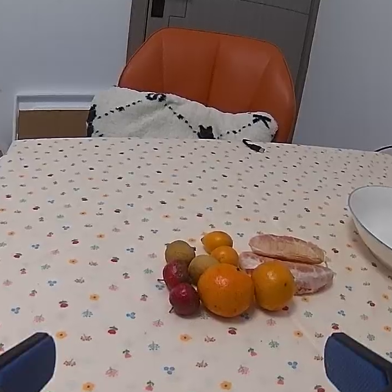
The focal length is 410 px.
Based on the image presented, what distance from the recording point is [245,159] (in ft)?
2.069

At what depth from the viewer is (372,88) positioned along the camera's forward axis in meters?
1.509

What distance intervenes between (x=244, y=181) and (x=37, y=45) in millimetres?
1453

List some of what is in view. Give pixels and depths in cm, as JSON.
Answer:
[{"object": "orange chair", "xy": [213, 84], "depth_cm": 113.4}]

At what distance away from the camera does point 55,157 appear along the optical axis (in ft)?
1.803

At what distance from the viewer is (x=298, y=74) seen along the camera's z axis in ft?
6.509

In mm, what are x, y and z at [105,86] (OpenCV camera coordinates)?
(-406, -503, 1786)

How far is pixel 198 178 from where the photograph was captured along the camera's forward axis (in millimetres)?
544

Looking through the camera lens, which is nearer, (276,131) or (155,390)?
(155,390)

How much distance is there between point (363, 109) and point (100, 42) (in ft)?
3.788

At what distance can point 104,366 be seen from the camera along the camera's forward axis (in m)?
0.250

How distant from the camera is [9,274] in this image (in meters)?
0.317

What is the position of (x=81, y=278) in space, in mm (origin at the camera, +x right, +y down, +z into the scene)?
(-96, 68, 329)

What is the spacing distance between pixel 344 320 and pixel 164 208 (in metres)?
0.229

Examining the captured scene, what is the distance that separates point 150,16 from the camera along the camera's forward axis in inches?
66.32

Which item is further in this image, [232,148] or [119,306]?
[232,148]

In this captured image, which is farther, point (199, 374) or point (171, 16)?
point (171, 16)

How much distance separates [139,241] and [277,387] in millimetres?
198
